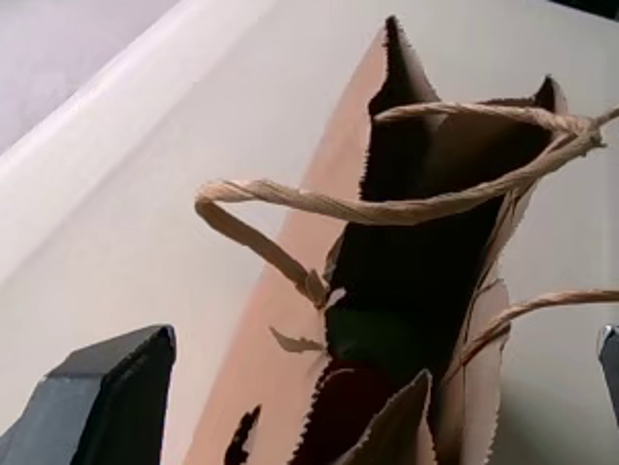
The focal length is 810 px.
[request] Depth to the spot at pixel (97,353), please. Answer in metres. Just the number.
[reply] 0.087
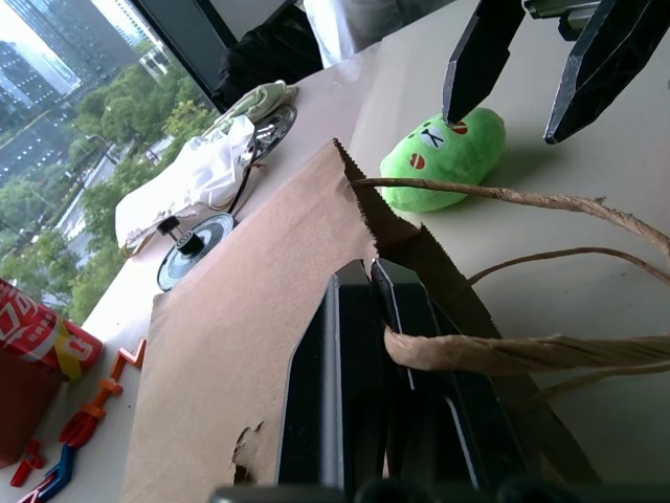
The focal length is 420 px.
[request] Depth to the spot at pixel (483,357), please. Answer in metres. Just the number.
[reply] 0.060
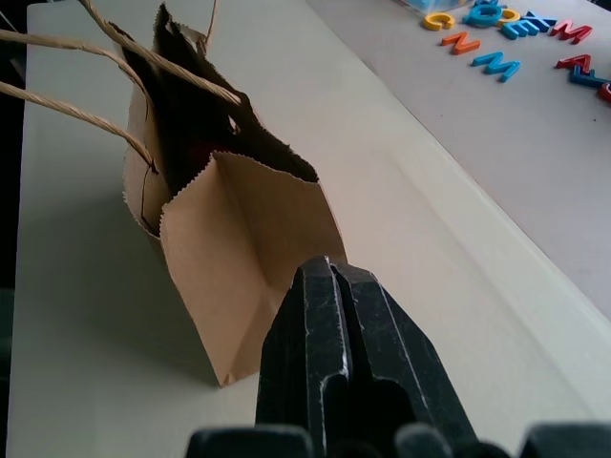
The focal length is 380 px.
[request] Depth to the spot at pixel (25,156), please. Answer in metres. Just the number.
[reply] 0.340
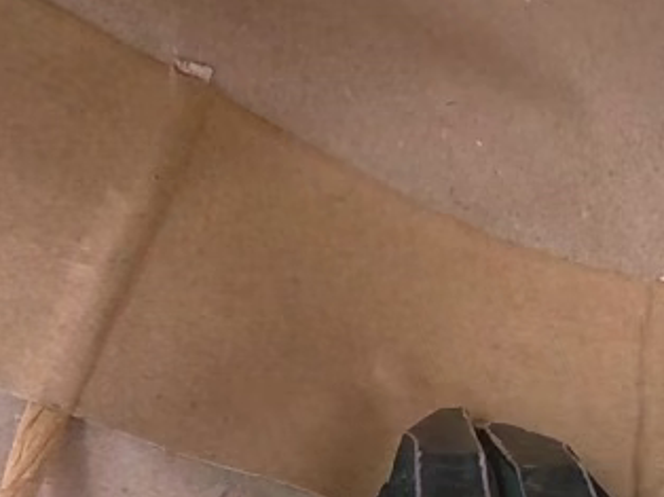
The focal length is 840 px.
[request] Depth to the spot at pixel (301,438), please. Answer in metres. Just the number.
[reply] 0.098
